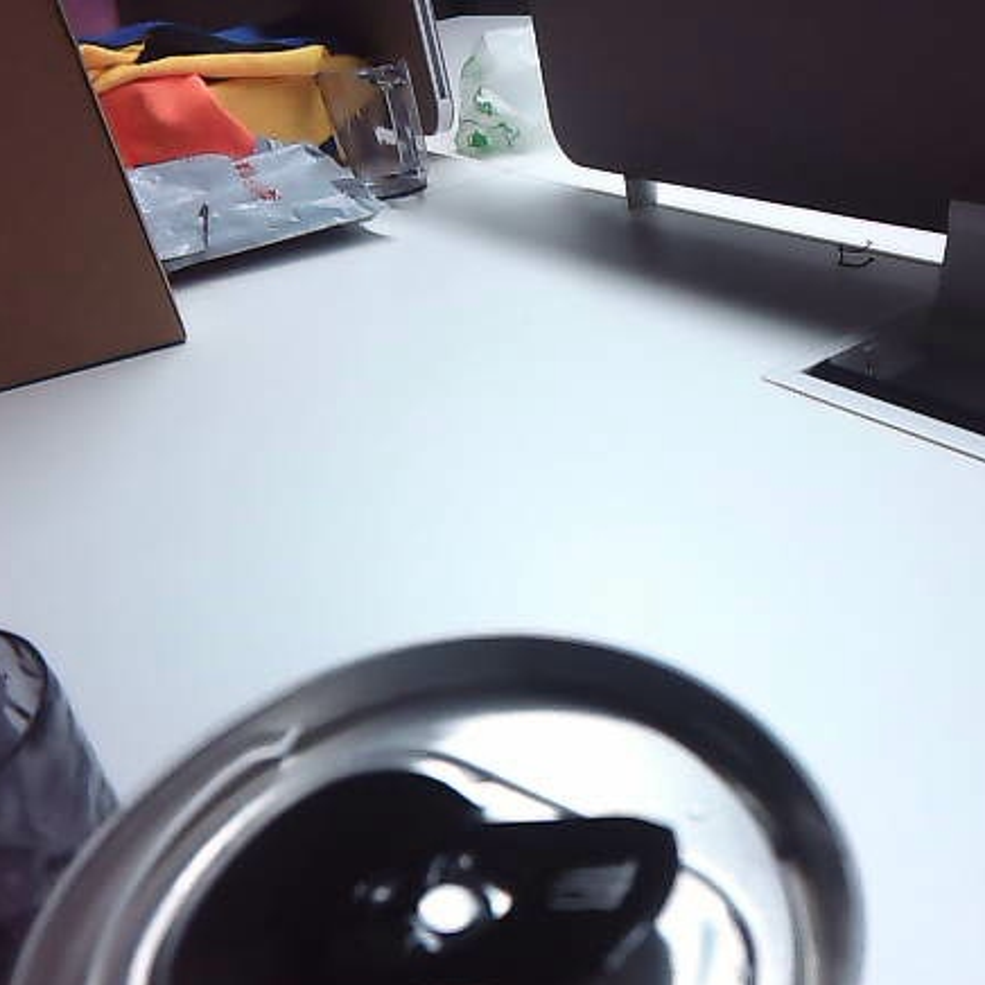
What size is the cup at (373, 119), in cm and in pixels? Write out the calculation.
Real size: about 10.6 cm
Endpoints: (361, 69), (392, 197)
Apparent size = sqrt((392 - 361)^2 + (197 - 69)^2) = 132 px
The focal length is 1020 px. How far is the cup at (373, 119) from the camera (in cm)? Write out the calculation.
Depth = focal length * real size / apparent size = 1020 * 10.6 / 132 = 81.9 cm
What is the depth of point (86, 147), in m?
0.561
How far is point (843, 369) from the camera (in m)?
0.463
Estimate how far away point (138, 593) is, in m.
0.391
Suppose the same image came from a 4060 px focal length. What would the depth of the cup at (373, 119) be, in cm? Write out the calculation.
Depth = focal length * real size / apparent size = 4060 * 10.6 / 132 = 326.0 cm
